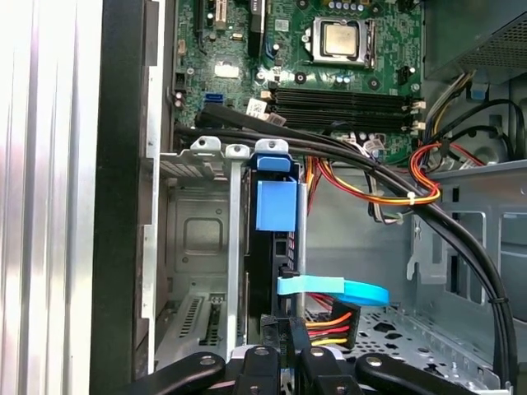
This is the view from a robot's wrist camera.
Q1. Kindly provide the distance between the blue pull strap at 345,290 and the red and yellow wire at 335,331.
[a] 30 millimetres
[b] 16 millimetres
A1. a

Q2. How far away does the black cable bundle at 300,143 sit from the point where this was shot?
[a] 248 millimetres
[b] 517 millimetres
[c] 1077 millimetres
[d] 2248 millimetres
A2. a

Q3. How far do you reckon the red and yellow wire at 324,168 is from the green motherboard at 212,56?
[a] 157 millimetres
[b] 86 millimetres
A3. a

